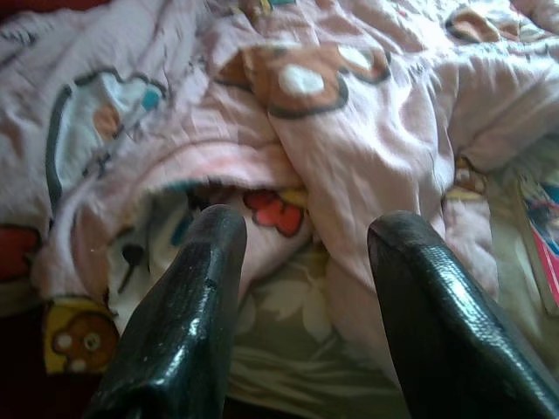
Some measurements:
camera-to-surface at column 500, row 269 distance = 0.287 m
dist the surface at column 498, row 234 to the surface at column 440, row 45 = 0.361 m
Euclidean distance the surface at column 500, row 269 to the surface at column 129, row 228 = 0.292 m
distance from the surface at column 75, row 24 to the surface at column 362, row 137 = 0.311 m
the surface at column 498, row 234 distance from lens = 0.307 m
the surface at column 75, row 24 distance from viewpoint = 0.347 m
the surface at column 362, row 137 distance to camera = 0.270 m
